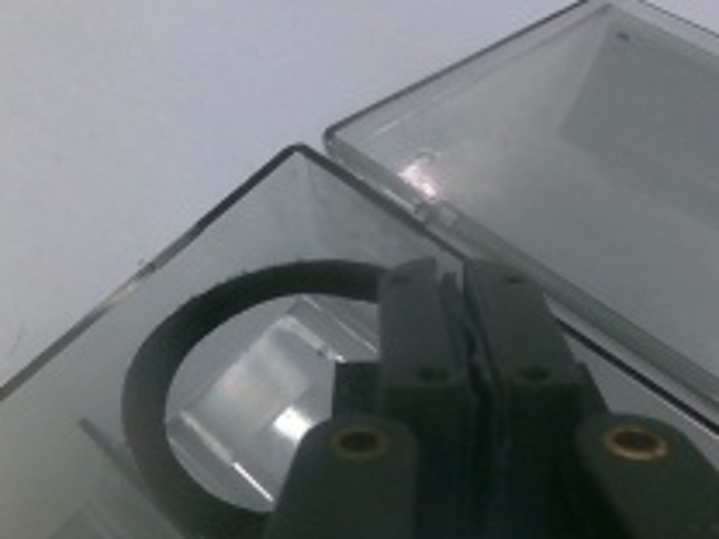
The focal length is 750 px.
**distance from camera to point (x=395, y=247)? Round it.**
~13 cm

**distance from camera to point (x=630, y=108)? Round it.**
~19 cm

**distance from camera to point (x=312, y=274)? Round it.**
~13 cm

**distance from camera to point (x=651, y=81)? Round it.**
~20 cm

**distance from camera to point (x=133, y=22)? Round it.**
~23 cm

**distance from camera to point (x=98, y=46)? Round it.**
~22 cm

